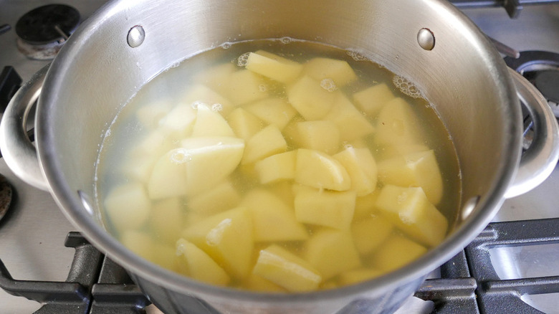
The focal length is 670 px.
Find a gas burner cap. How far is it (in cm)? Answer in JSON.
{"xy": [46, 30], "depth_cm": 46.8}
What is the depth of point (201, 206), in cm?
38.1
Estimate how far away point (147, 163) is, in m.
0.403
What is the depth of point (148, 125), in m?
0.422
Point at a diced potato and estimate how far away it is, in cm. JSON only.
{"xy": [413, 213], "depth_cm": 37.2}
